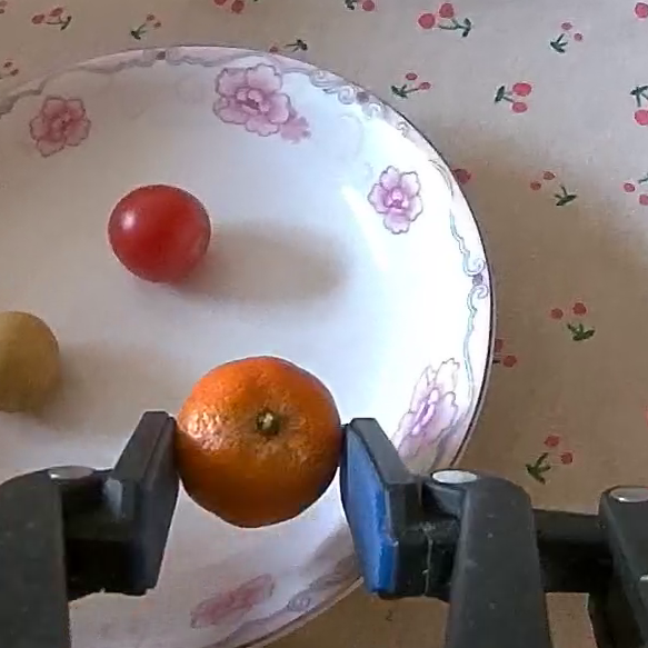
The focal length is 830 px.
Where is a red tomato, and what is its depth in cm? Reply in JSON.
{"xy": [156, 226], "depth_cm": 22.4}
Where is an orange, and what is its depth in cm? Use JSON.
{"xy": [260, 441], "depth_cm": 13.4}
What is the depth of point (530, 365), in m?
0.21
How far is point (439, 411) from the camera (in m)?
0.18
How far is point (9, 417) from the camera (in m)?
0.22
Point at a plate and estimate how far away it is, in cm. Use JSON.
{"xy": [347, 260], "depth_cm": 22.9}
